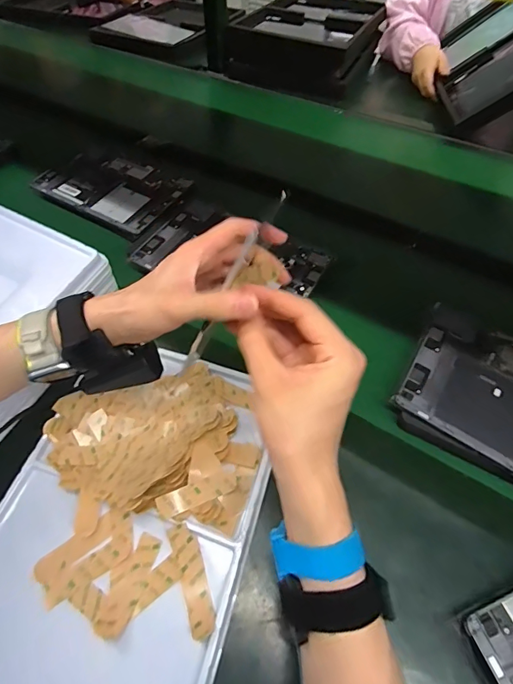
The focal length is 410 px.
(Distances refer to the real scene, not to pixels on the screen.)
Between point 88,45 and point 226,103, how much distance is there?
0.533m

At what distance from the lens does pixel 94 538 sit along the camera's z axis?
16.85 inches

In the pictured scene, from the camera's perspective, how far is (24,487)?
1.461 feet

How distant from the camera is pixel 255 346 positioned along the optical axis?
0.286 meters

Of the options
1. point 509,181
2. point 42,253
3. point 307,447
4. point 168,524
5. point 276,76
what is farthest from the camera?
point 276,76

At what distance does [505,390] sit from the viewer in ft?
1.633

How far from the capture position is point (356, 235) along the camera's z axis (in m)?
0.672

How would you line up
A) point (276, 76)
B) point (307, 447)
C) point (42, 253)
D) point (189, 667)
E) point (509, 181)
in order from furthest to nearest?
point (276, 76), point (509, 181), point (42, 253), point (189, 667), point (307, 447)

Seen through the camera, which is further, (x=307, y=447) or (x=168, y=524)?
(x=168, y=524)

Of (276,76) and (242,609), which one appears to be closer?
(242,609)

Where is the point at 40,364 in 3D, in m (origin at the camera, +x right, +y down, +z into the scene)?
(-0.171, 0.013, 0.329)

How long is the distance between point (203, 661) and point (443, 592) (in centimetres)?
20.8

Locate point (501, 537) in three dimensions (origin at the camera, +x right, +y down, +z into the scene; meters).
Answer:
(0.227, 0.172, 0.441)

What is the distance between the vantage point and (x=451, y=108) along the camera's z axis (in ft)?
2.832

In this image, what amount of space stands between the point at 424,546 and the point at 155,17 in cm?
151.9

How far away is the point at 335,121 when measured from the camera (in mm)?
878

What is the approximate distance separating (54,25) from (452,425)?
1.507 meters

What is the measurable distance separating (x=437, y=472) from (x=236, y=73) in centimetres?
96.6

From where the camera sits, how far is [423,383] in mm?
496

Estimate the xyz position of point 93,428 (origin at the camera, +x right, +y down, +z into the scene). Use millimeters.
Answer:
(-174, 84, 457)

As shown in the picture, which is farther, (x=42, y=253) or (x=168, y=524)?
(x=42, y=253)

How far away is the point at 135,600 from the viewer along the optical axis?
16.10 inches

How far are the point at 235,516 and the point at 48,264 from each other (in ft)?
1.151
